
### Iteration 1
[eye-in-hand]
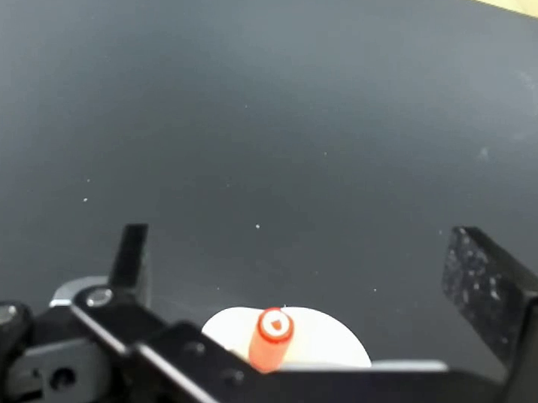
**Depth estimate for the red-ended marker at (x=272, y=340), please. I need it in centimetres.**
25.4 cm

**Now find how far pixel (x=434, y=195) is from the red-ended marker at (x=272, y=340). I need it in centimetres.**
23.2 cm


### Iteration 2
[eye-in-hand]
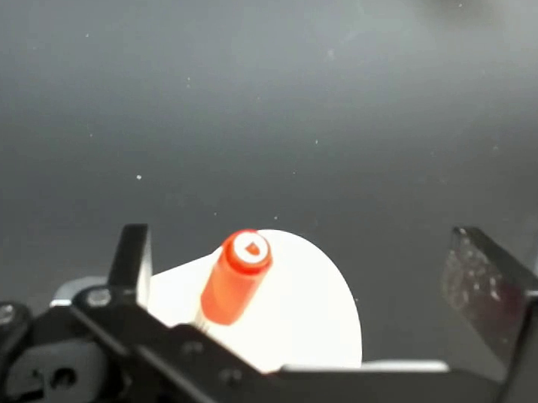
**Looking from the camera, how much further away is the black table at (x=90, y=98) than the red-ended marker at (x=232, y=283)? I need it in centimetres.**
10.8 cm

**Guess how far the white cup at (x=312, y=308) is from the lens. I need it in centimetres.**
23.4 cm

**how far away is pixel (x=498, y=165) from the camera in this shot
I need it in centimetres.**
53.8 cm

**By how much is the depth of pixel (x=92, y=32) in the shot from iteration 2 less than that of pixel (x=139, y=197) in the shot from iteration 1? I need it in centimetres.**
6.2 cm


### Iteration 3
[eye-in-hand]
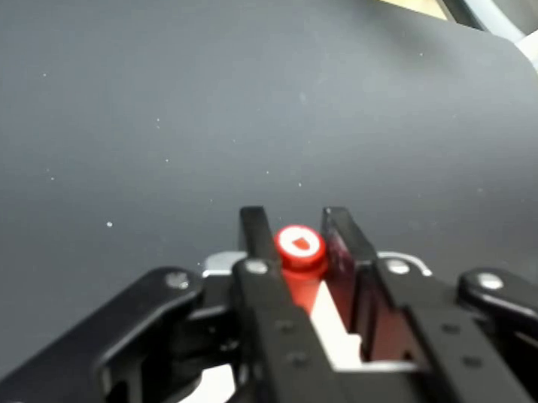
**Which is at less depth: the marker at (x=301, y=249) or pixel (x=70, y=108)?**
The marker at (x=301, y=249)

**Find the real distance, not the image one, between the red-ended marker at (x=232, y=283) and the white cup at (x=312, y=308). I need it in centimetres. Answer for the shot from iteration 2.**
5.5 cm

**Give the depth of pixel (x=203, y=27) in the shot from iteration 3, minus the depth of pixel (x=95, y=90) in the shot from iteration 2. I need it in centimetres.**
6.3 cm

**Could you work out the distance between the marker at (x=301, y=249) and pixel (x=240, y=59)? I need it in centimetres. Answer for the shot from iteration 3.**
24.1 cm

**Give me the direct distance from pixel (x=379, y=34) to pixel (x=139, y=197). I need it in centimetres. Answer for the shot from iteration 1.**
22.1 cm

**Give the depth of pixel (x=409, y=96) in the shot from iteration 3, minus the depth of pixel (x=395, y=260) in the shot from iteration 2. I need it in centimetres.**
7.1 cm

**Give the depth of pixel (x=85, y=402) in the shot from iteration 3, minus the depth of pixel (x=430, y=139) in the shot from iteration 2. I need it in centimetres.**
-39.7 cm

